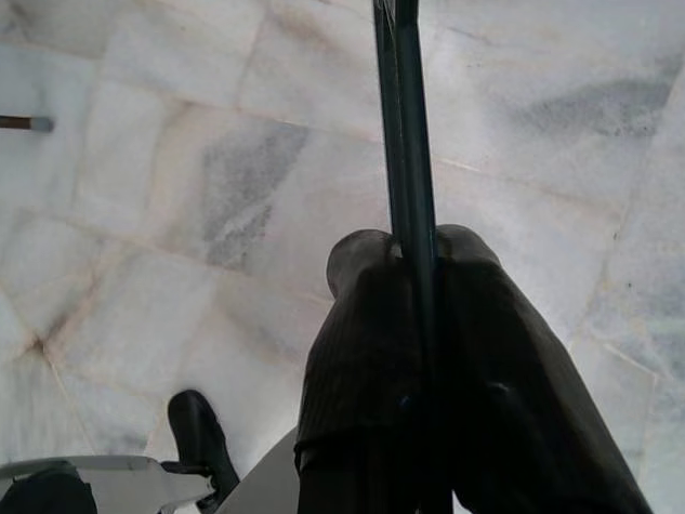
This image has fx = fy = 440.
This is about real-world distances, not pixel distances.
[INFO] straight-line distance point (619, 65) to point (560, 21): 105 millimeters
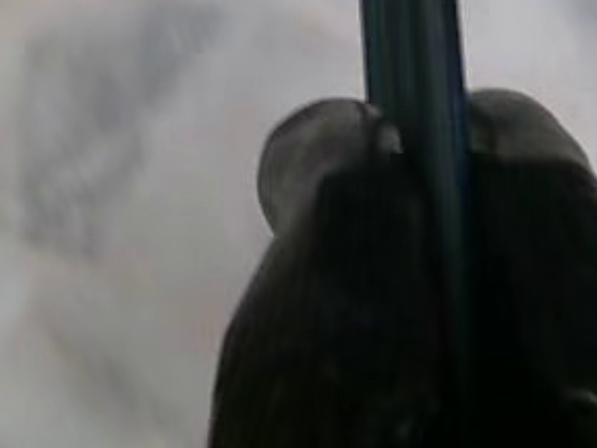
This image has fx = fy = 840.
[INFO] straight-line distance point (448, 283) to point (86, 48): 715 millimeters
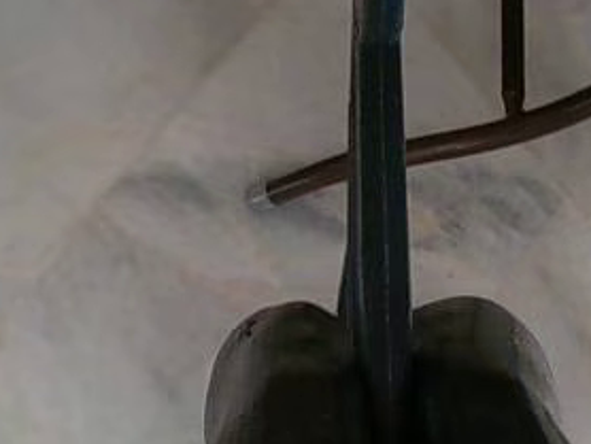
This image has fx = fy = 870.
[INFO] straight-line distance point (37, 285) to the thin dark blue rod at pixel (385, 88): 683 millimeters
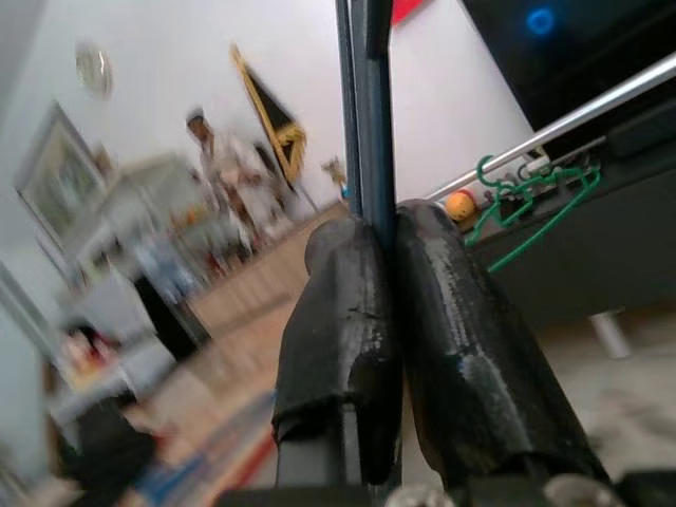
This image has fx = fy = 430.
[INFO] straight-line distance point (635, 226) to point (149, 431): 1016 millimeters
